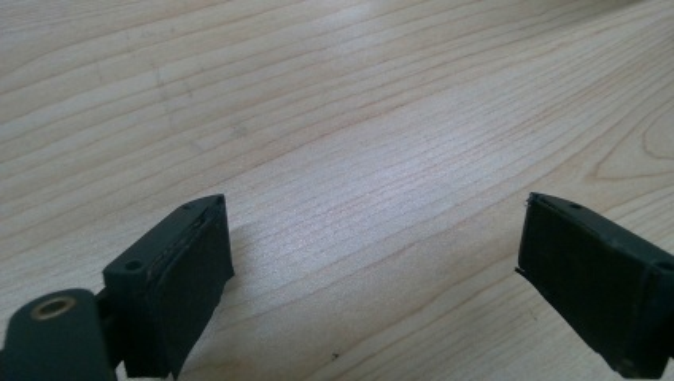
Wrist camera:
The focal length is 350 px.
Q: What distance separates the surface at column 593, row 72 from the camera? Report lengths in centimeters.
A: Approximately 15.0 centimeters
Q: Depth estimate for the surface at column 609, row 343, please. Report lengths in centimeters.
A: Approximately 6.7 centimeters
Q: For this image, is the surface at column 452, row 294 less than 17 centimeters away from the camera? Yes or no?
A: Yes
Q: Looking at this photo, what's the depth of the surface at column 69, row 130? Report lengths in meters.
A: Approximately 0.119 meters
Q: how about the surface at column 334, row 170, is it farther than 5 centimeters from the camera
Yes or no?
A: Yes
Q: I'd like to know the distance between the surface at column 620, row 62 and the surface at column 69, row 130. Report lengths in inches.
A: Approximately 8.9 inches
